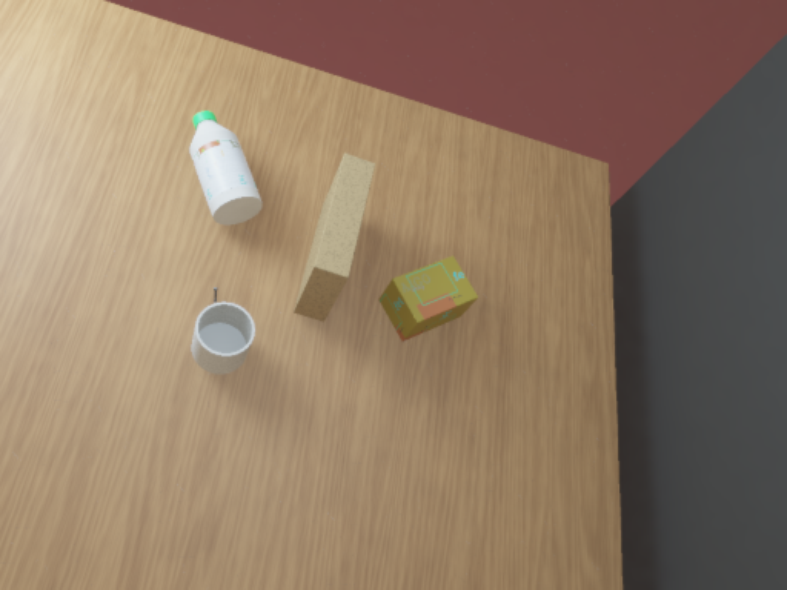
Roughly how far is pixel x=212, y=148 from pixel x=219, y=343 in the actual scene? 25 cm
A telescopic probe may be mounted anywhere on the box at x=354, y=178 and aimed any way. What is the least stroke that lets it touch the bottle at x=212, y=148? 8 cm
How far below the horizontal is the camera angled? 57 deg
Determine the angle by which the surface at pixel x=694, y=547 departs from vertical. 0 deg
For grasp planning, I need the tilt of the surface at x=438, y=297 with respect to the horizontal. 0 deg
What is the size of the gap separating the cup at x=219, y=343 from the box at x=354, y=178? 7 cm
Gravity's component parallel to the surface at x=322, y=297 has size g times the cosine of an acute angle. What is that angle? 0 deg
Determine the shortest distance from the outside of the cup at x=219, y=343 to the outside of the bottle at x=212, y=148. 13 cm
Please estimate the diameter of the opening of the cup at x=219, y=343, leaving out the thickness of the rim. 6 cm
